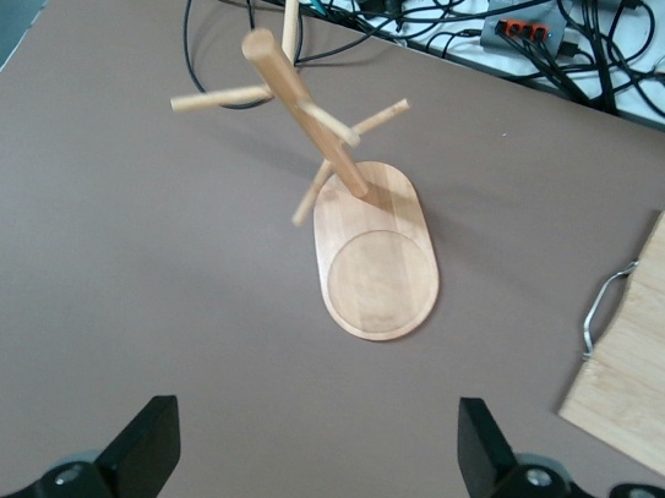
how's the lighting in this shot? fairly even, with soft shadows
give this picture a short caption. wooden peg stand on a grey-brown table
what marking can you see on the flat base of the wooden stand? there's a round, shallow recess outlined on it.
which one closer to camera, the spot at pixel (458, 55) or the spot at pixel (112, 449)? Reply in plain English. Of the spot at pixel (458, 55) and the spot at pixel (112, 449), the camera is closer to the spot at pixel (112, 449).
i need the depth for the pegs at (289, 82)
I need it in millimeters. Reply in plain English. The camera is separated from the pegs at (289, 82) by 353 millimeters.
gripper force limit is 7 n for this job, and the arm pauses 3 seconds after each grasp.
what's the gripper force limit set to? 7 n
